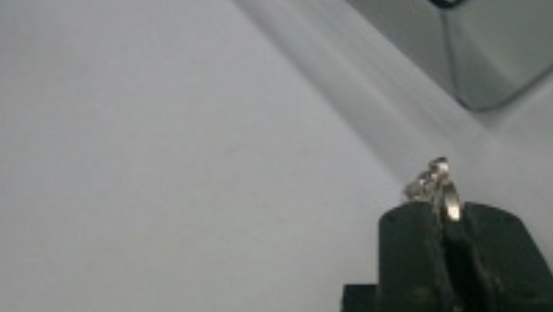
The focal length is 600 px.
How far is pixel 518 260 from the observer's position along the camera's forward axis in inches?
3.06

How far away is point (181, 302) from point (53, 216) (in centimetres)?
5.0

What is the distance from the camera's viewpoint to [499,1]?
112 millimetres

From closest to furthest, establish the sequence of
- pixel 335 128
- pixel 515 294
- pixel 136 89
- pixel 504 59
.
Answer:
pixel 515 294
pixel 504 59
pixel 335 128
pixel 136 89

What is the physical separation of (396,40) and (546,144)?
0.047 meters

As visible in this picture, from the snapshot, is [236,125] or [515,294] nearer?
[515,294]

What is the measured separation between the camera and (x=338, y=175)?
15.0cm

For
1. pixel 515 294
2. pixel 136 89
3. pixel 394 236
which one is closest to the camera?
pixel 515 294

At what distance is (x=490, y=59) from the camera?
0.409 feet

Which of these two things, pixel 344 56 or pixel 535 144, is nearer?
pixel 535 144

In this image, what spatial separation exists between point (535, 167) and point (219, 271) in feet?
0.260

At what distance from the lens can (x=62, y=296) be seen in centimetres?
16.3

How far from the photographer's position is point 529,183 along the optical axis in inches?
5.13

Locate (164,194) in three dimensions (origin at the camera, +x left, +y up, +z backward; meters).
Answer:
(0.029, -0.011, -0.167)

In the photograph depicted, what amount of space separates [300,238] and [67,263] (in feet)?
0.209

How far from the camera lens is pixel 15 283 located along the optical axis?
0.171m

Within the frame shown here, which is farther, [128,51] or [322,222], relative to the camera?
[128,51]

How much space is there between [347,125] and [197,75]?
0.051m

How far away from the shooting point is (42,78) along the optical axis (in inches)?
8.22

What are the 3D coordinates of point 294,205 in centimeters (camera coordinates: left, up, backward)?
(-0.5, -1.2, -15.1)

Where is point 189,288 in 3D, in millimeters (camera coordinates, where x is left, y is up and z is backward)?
(21, -32, -150)

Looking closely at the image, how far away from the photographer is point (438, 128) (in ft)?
0.482

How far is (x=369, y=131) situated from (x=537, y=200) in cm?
4.6
